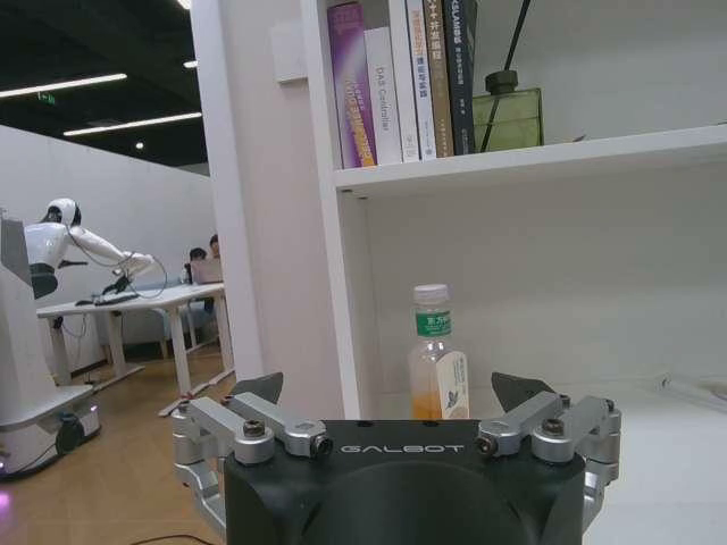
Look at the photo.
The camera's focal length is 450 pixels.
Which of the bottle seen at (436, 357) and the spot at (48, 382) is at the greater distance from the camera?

spot at (48, 382)

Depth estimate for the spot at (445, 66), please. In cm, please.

51.7

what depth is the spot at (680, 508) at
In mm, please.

388

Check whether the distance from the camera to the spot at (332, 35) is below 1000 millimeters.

Yes

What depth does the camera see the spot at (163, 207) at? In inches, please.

213.0

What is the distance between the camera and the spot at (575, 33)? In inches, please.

26.1

